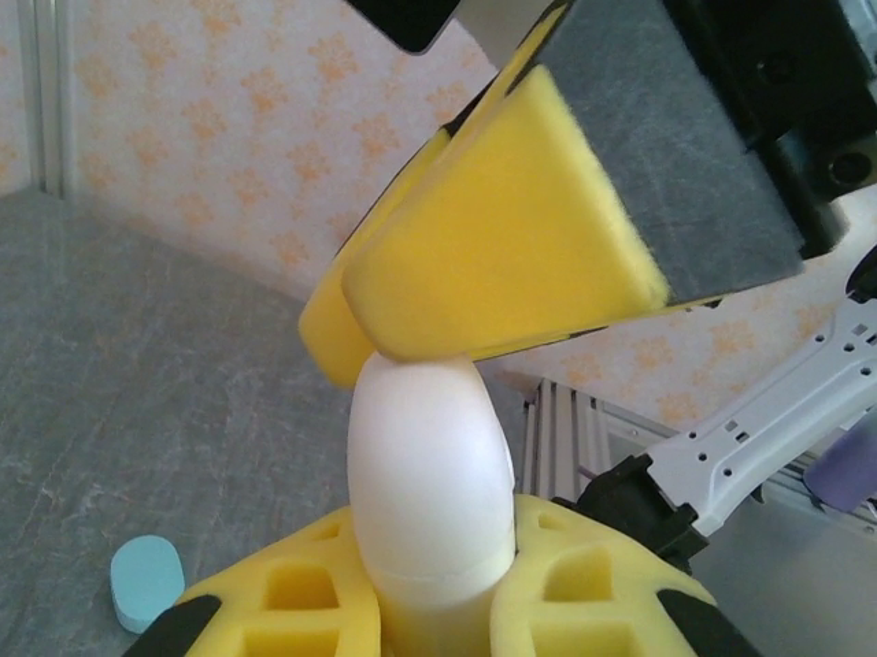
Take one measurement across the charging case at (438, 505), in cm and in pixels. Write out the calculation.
Physical span ≈ 2.1 cm
Opposite edges: (350, 507), (515, 504)
Span in the image = √((515 − 350)² + (507 − 504)²) = 165 px
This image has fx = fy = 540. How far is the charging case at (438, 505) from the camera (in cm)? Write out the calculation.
Distance = focal length × physical span / span in the image = 540 × 2.1 / 165 = 6.9 cm
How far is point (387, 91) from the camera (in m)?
0.608
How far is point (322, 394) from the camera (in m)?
0.574
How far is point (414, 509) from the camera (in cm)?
6.3
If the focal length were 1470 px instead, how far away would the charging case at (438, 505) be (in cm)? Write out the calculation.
Distance = focal length × physical span / span in the image = 1470 × 2.1 / 165 = 18.7 cm
